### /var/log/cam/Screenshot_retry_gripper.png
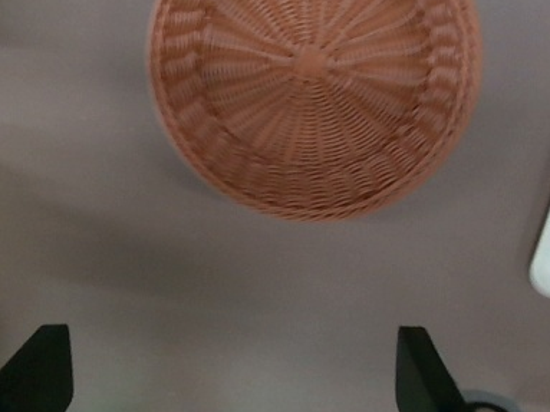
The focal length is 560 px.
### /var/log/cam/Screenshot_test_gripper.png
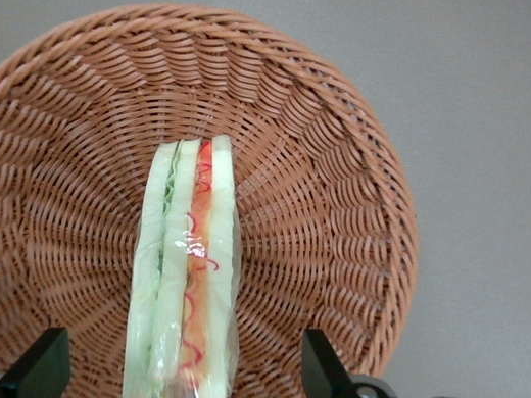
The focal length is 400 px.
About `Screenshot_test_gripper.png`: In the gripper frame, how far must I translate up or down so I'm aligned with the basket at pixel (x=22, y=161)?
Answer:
6.5 cm up.
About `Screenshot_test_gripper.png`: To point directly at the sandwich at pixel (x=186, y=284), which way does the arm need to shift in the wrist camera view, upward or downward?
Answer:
Up.
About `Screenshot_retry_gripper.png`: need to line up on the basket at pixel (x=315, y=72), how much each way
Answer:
4.8 cm to the right, 7.0 cm up.
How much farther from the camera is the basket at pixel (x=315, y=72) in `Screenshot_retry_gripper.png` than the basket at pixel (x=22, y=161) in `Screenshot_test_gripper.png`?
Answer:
27.4 cm.
